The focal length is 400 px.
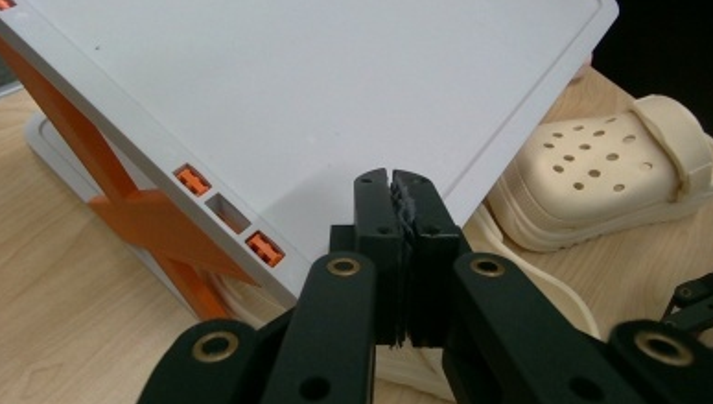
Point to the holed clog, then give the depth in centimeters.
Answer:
(605,181), 30.3 centimeters

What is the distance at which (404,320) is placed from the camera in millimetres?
84

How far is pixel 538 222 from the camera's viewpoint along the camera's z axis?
1.002ft

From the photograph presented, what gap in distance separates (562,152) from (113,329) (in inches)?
13.08

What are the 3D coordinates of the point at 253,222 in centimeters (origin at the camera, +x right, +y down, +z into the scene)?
(-2.6, 0.5, 10.1)

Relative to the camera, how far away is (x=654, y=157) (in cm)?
30.5

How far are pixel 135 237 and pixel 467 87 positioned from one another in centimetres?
16.9

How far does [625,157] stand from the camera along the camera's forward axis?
310mm

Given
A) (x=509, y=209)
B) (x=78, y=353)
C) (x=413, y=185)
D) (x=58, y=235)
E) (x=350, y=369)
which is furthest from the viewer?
(x=509, y=209)

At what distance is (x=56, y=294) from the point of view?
0.761ft

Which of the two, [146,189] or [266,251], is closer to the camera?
[266,251]

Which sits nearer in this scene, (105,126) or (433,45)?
(105,126)

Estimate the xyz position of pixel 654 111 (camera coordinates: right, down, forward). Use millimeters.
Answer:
(230, -70, 309)

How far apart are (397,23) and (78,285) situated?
23.4cm

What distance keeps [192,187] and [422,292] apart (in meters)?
0.06

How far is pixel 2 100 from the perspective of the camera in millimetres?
283

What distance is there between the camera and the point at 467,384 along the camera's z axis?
7.0 centimetres

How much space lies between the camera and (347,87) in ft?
0.45
